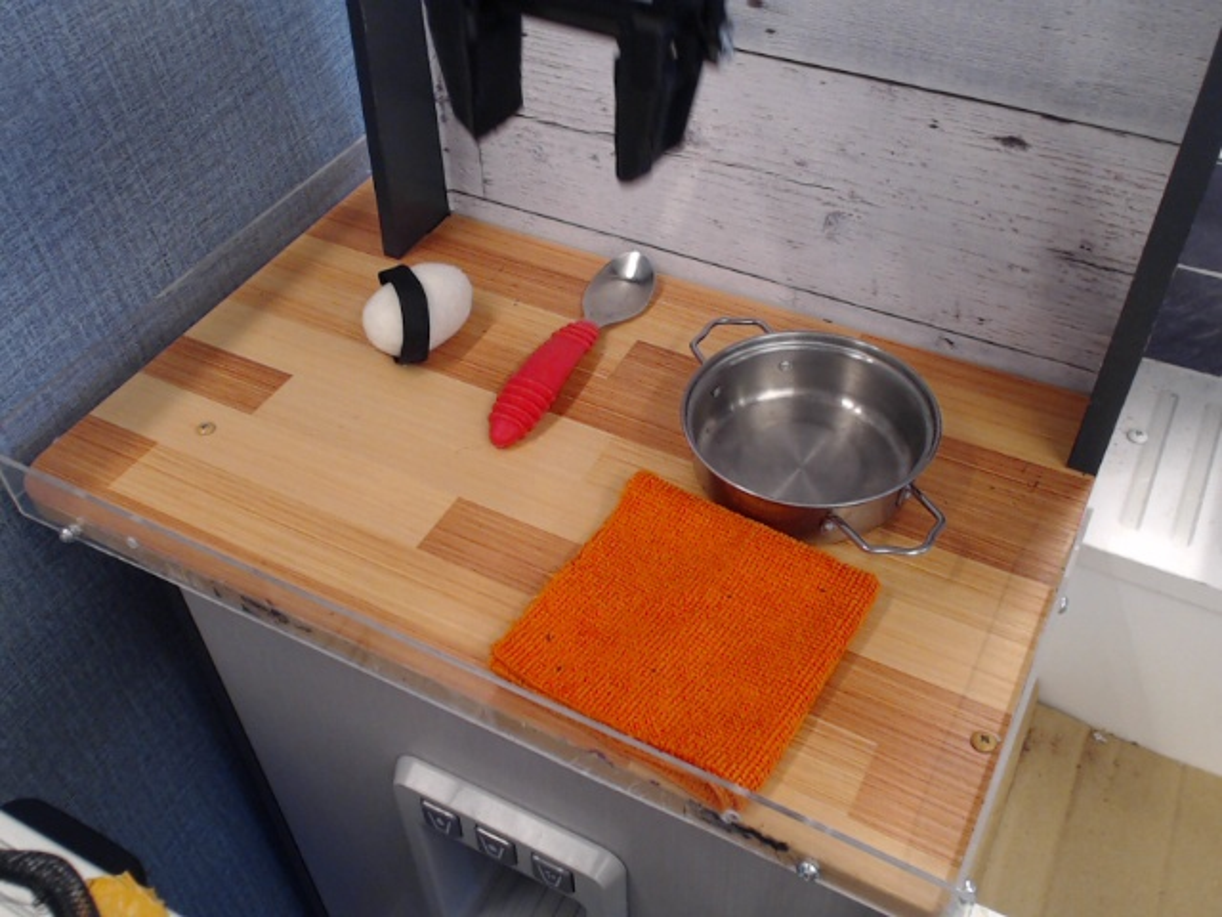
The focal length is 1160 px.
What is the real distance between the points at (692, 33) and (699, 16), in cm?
0.5
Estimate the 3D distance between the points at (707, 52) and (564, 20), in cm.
4.5
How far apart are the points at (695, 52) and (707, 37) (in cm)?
0.6
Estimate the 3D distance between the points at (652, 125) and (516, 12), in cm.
5.3
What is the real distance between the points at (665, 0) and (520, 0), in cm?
4.7
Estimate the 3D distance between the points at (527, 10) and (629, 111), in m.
0.043
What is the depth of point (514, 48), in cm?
36.3
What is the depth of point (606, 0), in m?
0.318
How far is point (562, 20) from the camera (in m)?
0.327
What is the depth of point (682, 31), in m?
0.311
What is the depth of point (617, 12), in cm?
31.7
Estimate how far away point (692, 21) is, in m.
0.308
